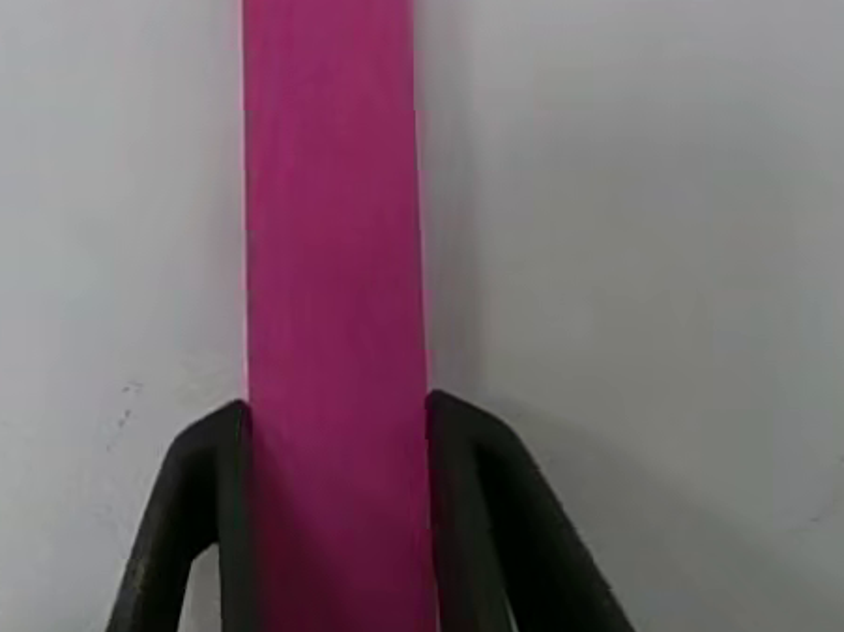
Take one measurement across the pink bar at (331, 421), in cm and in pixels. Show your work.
Real size ≈ 1.7 cm
Edges: (249, 425), (424, 418)
Size in pixels = √((424 − 249)² + (425 − 418)²) = 175 px
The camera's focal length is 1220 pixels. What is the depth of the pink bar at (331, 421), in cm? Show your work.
Distance from the camera = focal length × real size / size in pixels = 1220 × 1.7 / 175 = 11.9 cm
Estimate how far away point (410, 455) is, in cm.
11.9
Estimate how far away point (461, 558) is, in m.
0.104
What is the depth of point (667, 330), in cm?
12.7
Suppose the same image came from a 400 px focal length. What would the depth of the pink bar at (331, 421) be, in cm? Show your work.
Distance from the camera = focal length × real size / size in pixels = 400 × 1.7 / 175 = 3.9 cm
